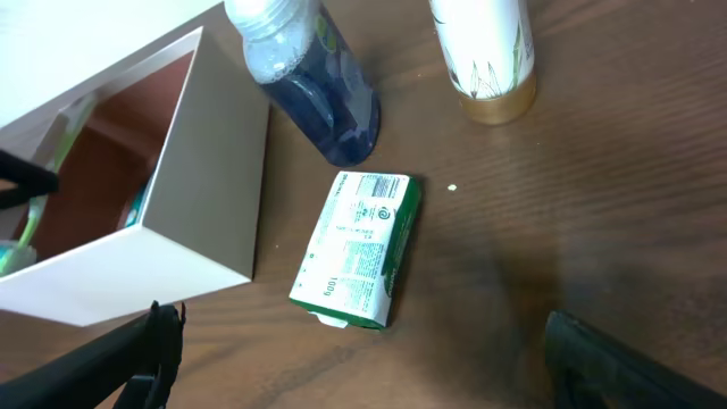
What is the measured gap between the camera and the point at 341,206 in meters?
0.223

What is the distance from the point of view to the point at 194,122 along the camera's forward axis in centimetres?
25.4

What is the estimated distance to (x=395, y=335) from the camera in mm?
202

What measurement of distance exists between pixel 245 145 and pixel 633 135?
267 mm

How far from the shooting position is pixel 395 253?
0.205 m

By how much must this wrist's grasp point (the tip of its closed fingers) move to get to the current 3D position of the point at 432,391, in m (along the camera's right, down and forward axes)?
(0.036, 0.058, 0.086)

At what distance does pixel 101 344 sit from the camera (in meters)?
0.073

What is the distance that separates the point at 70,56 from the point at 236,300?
0.667 metres

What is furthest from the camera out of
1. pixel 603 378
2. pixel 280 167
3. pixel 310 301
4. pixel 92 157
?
pixel 92 157

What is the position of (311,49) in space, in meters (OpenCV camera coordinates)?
(-0.028, -0.090, 0.216)

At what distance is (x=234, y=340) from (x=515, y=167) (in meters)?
0.212

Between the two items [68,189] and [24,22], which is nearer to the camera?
[68,189]

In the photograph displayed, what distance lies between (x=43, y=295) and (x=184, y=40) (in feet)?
0.706

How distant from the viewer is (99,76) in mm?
665

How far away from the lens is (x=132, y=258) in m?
0.222

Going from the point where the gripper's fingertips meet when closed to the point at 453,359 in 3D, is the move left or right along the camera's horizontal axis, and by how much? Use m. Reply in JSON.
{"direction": "right", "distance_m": 0.047}

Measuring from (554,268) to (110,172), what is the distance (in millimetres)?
407

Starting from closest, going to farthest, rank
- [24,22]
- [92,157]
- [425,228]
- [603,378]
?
[603,378], [425,228], [92,157], [24,22]

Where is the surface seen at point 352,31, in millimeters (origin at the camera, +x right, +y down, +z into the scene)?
(-8, -173, 370)

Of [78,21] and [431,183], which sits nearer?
[431,183]

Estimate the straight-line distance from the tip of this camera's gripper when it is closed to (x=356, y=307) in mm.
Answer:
96

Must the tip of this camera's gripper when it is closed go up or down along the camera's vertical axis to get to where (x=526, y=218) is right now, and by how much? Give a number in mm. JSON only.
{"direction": "up", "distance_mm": 26}

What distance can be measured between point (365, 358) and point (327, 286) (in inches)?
1.78

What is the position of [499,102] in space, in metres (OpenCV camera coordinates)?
(0.084, -0.060, 0.221)

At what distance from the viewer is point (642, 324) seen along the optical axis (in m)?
0.157

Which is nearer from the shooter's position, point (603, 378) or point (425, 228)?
point (603, 378)

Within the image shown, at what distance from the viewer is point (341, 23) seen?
38.8 cm
